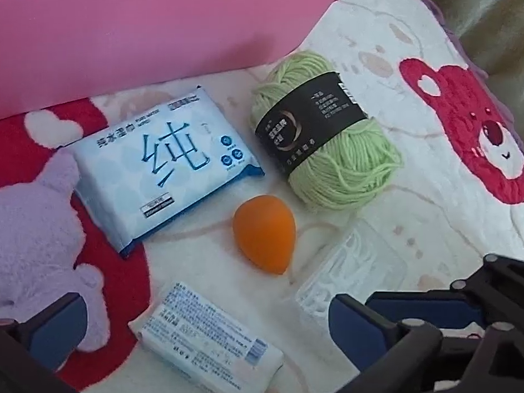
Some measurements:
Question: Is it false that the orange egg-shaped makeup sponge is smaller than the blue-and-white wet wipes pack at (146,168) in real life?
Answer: no

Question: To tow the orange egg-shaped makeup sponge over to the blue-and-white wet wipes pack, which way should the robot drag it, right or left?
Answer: left

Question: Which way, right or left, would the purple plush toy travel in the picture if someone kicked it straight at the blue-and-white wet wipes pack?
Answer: right

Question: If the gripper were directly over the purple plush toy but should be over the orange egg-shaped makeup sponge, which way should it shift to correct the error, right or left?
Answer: right

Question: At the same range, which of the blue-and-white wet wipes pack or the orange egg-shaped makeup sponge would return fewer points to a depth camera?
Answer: the orange egg-shaped makeup sponge

